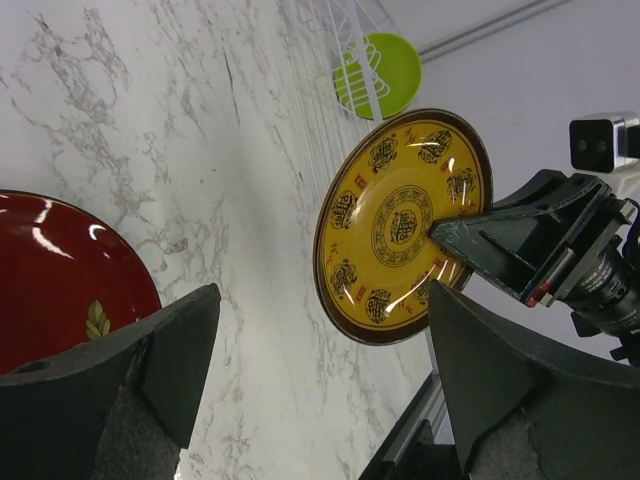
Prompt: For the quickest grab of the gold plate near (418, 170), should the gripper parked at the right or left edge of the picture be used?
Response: Right

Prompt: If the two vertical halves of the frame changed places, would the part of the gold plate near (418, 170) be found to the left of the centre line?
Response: Yes

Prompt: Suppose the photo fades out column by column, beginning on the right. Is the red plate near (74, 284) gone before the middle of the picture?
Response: No

